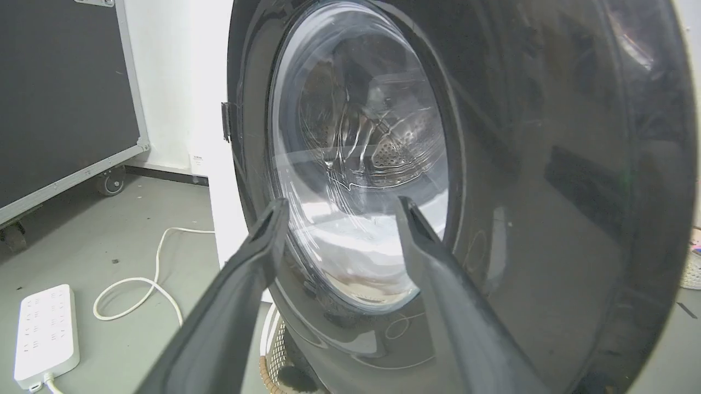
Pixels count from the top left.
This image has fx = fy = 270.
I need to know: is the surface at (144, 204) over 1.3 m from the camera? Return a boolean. False
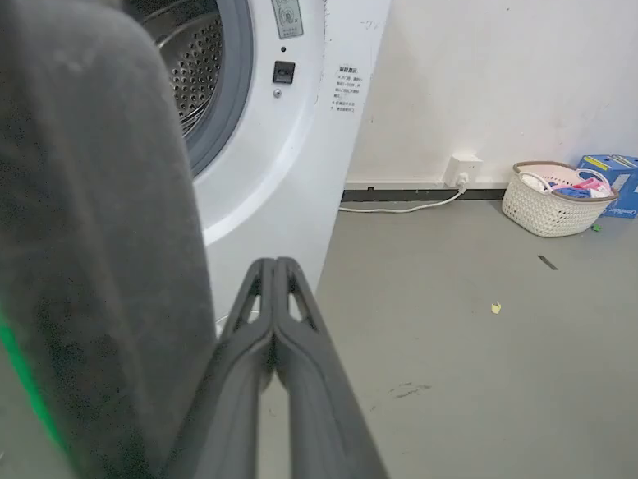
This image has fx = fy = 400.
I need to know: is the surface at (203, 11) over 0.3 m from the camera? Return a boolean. True
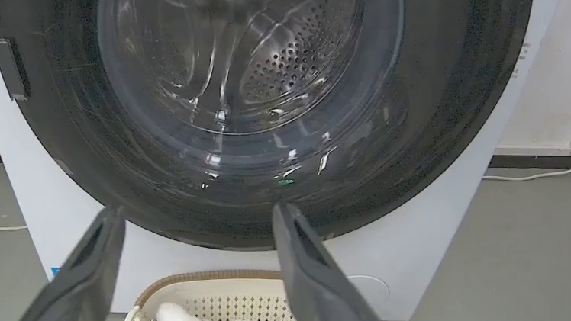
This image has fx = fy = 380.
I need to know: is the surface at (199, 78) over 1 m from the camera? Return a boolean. False
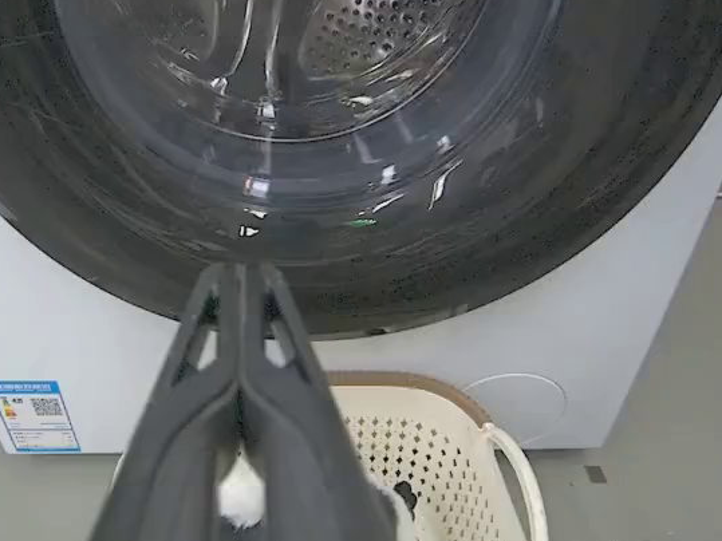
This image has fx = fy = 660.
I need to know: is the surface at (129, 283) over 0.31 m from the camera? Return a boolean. True
